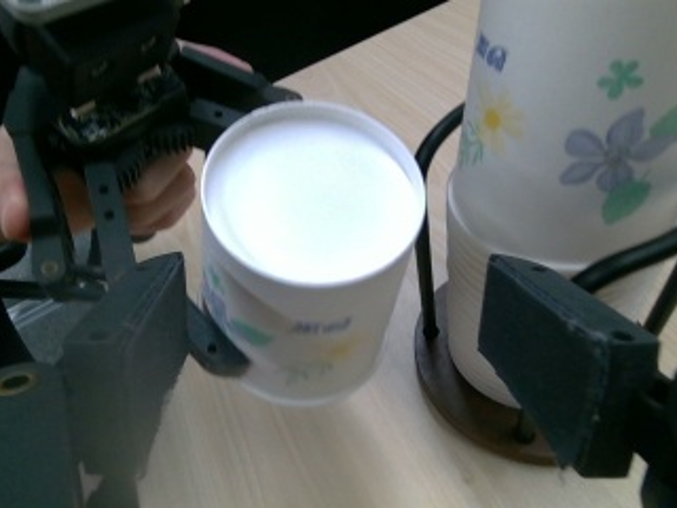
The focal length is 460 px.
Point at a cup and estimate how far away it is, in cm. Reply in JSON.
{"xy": [314, 185], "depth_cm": 11.2}
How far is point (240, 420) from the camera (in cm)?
25.1
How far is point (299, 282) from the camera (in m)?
0.100
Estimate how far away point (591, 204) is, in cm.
12.2
